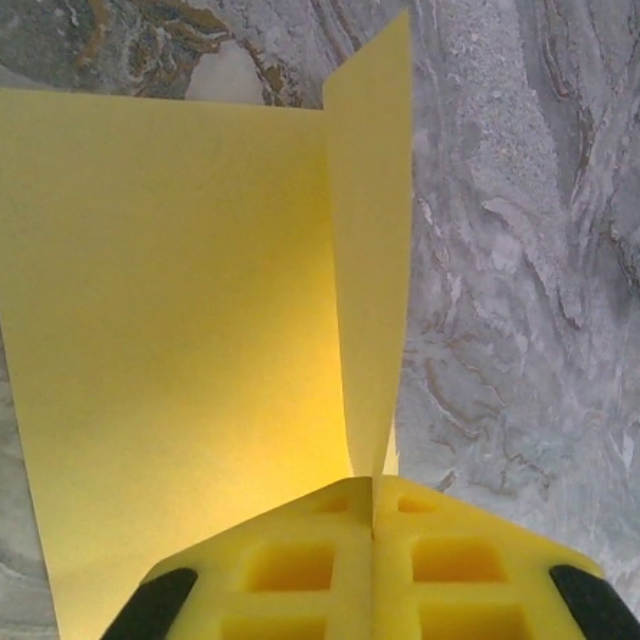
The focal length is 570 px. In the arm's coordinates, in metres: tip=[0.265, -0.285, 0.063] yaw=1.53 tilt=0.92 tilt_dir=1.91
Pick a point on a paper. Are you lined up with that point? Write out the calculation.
Paper: pixel (161, 236)
Where the gripper would land if lowered straight down: (205, 438)
Offset right in the picture ~ -0.007 m
Offset up in the picture ~ 0.044 m
Picture right, in the arm's axes = (cos(yaw), sin(yaw)) = (cos(1.53), sin(1.53)) = (0.041, 0.999)
Picture up, in the arm's axes = (-sin(yaw), cos(yaw)) = (-0.999, 0.041)
Move = offset right * picture right + offset up * picture up = -0.007 * (0.041, 0.999) + 0.044 * (-0.999, 0.041) = (-0.044, -0.005) m
Goal = tip + move = (0.265, -0.285) + (-0.044, -0.005) = (0.221, -0.290) m
Length of the move = sqrt((-0.044)**2 + (-0.005)**2) = 0.044 m
Lined up (within 0.02 m)? 0.044 >= 0.02, so no
